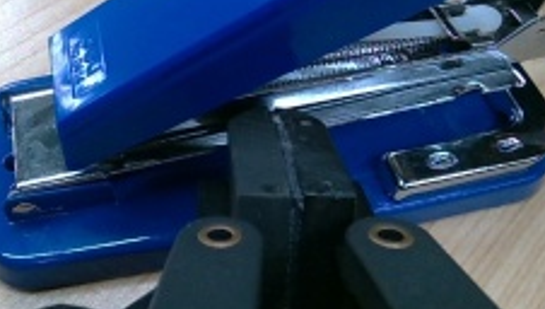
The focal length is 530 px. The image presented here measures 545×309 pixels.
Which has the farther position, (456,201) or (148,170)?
(456,201)

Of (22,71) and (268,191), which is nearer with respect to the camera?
(268,191)

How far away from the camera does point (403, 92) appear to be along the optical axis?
11.5 cm

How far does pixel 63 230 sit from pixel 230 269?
54 mm

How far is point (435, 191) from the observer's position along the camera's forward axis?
12.0 centimetres

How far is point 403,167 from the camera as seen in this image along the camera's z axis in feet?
0.381

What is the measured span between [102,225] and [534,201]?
103 mm

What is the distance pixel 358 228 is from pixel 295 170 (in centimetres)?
1.3

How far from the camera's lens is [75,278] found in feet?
0.338

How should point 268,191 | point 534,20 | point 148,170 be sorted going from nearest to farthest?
point 268,191 < point 148,170 < point 534,20

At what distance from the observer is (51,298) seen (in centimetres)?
10.3

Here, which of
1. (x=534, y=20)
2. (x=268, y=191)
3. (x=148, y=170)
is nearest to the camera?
(x=268, y=191)

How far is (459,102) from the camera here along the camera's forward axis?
0.431 ft

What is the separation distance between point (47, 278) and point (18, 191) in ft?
0.061

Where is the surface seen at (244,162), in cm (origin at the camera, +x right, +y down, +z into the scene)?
(-0.4, 0.1, 8.0)

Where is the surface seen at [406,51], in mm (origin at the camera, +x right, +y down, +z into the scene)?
(29, -23, 118)

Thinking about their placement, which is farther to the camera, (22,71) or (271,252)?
(22,71)

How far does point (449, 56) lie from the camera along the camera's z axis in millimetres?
120

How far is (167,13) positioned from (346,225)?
0.043 meters

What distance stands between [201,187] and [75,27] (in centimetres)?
3.6

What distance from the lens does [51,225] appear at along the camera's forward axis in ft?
0.329

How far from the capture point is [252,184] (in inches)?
2.93

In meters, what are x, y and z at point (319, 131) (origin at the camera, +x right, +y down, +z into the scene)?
(0.008, -0.004, 0.092)
